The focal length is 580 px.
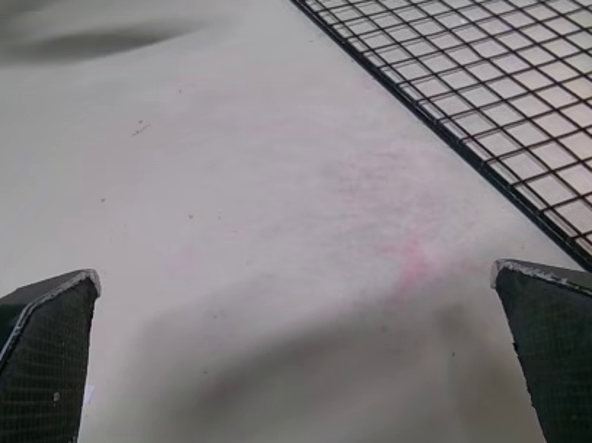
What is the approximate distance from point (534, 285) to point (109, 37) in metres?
0.21

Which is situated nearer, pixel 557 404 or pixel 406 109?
pixel 557 404

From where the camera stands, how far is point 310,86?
215 millimetres

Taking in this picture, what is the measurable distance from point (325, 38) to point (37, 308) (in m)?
0.19

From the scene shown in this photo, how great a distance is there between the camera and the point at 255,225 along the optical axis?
0.542 ft

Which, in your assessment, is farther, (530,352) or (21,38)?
(21,38)

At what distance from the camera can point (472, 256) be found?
0.16 m

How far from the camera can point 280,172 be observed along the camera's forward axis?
0.18m

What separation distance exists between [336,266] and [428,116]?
0.07 meters

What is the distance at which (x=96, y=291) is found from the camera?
0.10 meters

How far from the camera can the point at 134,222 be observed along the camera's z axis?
0.544ft

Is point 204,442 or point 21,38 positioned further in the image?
point 21,38

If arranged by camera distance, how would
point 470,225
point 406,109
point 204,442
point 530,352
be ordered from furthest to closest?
point 406,109 → point 470,225 → point 204,442 → point 530,352

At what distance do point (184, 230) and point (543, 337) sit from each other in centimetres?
10.2

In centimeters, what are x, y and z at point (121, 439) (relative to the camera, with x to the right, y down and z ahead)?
(-3.8, 4.7, 11.9)

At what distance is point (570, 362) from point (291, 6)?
21.4cm

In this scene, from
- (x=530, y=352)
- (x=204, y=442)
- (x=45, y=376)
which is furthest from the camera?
(x=204, y=442)

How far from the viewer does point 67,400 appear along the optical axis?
81 mm

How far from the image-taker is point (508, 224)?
165 millimetres

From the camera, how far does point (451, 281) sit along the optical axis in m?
0.15

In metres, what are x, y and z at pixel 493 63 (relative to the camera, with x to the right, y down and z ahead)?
(0.072, -0.058, 0.223)

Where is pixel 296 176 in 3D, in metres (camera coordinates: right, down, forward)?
(0.000, -0.014, 0.180)

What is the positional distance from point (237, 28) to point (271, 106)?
0.194ft
